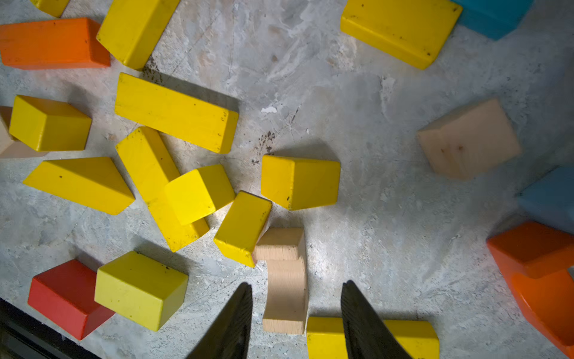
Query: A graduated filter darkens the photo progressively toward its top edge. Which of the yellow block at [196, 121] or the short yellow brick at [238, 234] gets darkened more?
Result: the yellow block
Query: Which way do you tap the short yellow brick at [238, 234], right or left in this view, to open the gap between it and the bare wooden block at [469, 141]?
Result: left
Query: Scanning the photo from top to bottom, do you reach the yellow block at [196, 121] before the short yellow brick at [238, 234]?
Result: yes
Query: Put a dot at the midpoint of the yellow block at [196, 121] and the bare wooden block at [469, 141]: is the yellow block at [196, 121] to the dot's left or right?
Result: left
